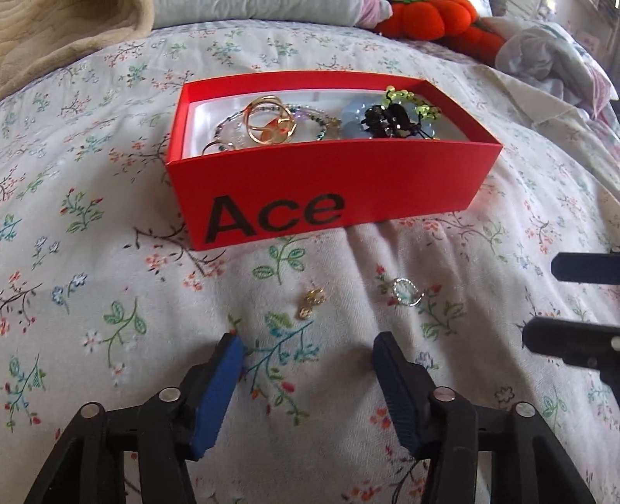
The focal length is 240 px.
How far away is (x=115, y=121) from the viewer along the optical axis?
0.21 meters

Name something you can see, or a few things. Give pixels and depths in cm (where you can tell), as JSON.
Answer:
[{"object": "small gold earring", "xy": [312, 300], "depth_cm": 13.1}, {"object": "orange pumpkin plush", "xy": [426, 17]}, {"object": "silver ring", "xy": [405, 293]}]

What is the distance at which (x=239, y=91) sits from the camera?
158 mm

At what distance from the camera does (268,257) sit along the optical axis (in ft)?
0.46

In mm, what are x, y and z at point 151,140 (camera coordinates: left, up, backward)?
(126, 96, -186)

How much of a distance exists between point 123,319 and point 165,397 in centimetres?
5.7

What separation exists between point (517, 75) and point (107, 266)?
853 millimetres

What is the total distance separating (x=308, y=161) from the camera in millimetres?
115

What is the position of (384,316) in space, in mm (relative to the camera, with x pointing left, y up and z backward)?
(-35, -26, -130)

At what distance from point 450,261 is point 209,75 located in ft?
1.18

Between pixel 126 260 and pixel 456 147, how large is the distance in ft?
0.58

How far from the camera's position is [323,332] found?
4.80 inches

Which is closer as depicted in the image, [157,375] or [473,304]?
[157,375]

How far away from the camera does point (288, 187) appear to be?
0.12 metres

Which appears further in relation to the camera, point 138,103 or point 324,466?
point 138,103

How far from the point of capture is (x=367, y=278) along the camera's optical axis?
0.14 metres

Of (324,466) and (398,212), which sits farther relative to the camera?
(398,212)

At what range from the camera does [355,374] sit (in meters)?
0.11
